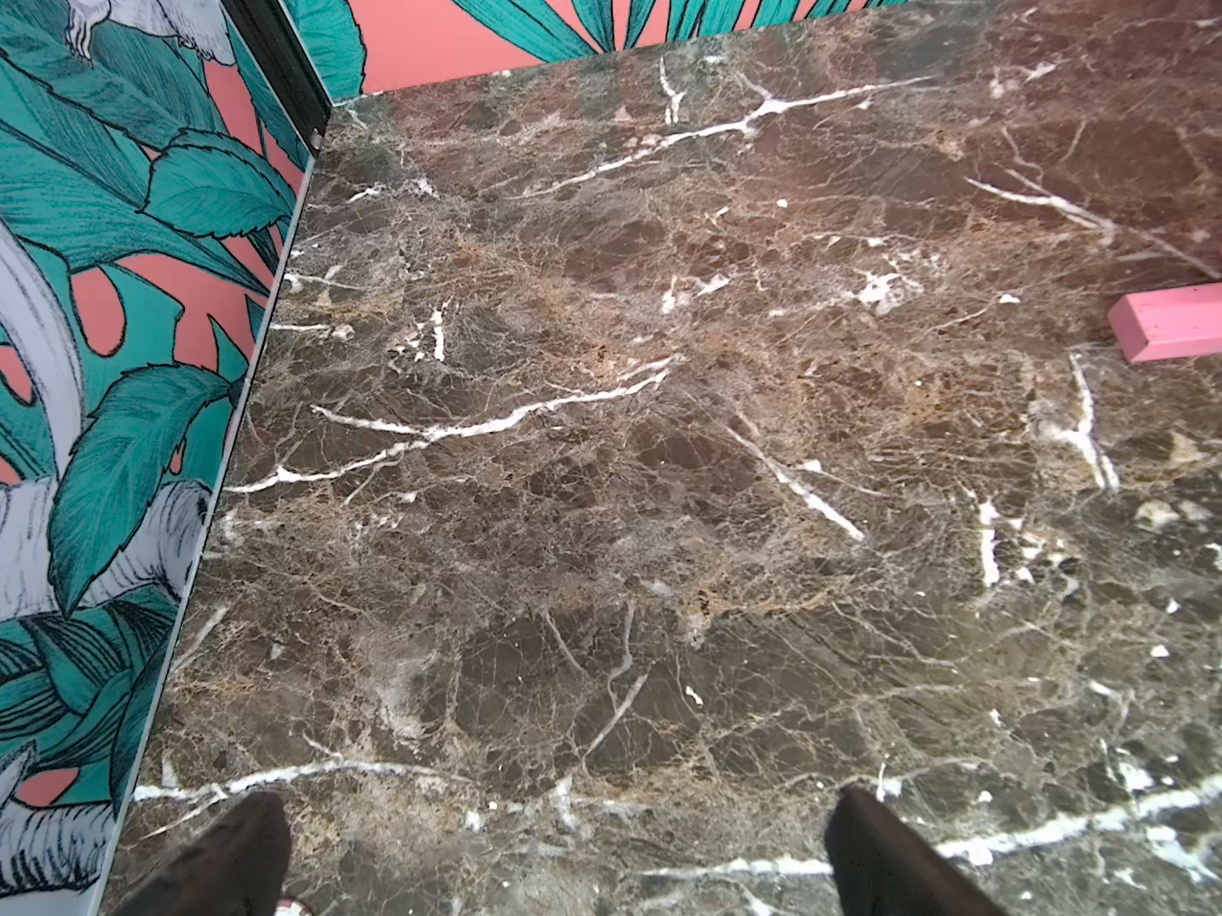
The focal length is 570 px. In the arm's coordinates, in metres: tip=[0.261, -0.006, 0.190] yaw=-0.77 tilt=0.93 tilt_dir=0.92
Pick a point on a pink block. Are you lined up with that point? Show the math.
Pink block: at (1213, 317)
Spot straight below the gripper: (624, 804)
Gap right in the picture ≈ 0.291 m
Gap up in the picture ≈ 0.191 m
Picture right, in the arm's axes = (cos(yaw), sin(yaw)) = (cos(-0.77), sin(-0.77)) = (0.718, -0.696)
Picture up, in the arm's axes = (-sin(yaw), cos(yaw)) = (0.696, 0.718)
Move = gap right × picture right + gap up × picture up = 0.291 × (0.718, -0.696) + 0.191 × (0.696, 0.718) = (0.342, -0.065) m
New position = tip + move = (0.261, -0.006) + (0.342, -0.065) = (0.603, -0.071) m
Distance to move = √(0.342² + (-0.065)²) = 0.348 m
Lined up (within 0.02 m)? 0.348 ≥ 0.02, so no
